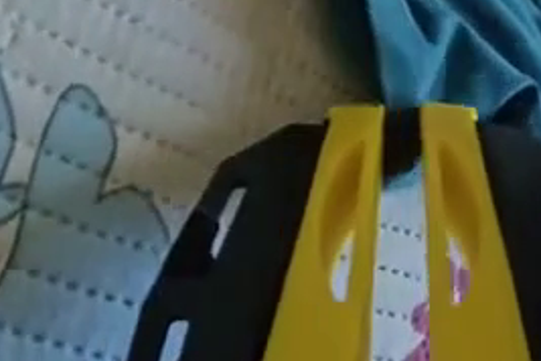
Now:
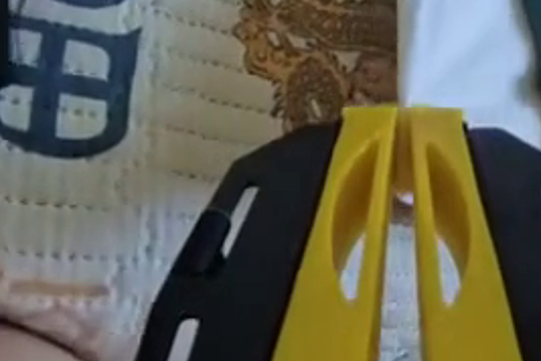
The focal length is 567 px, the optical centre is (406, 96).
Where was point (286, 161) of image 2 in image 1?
on the gripper
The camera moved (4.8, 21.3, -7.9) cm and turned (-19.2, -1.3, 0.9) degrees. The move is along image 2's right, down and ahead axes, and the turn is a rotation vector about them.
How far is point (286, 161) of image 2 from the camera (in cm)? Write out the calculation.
Match in image 1: it moves with the camera, so can't triangulate
Depth: about 10.3 cm
